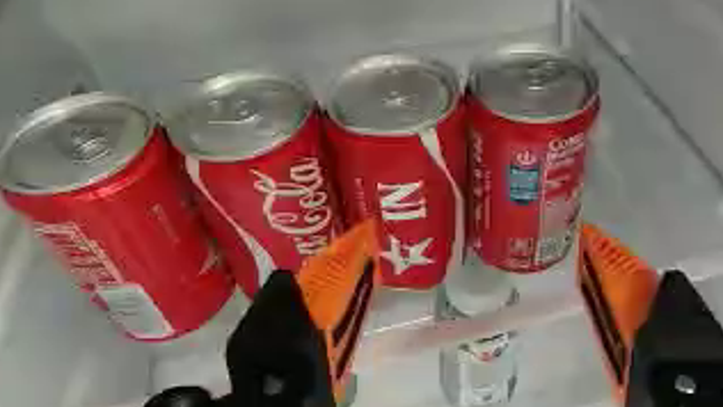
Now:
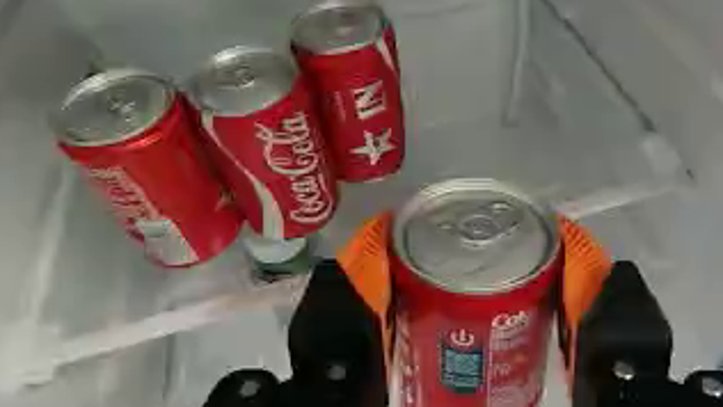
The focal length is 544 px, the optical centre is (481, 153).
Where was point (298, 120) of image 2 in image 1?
[308, 167]
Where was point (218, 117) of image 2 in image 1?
[206, 162]
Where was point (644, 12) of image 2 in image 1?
out of view
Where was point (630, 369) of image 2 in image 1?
on the gripper
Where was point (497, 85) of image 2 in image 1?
hidden
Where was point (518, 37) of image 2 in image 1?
hidden
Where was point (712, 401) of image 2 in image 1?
on the gripper
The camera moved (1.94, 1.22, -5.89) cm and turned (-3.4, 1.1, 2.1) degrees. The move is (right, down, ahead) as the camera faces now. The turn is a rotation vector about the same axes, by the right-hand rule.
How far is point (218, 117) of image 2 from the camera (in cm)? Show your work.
Same point in image 1: (206, 162)
Lens distortion: small
Corrected for the turn = (206, 162) rotated by (3.4, -1.1, -2.1) degrees = (193, 140)
Disparity in x = 193 - 218 = -25 px
Pixels from centre = 193 - 481 = -288 px
Depth = (focal length * move right - pixels from centre * move ahead) / disparity = (544 * 1.94 - (-288) * (-5.89)) / (-25) = (1055.36 - 1696.32) / (-25) = -640.96 / (-25) = 25.6 cm
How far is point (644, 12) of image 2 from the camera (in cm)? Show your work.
Same point in image 1: out of view, so can't triangulate
Depth by eye ~ 35.5 cm
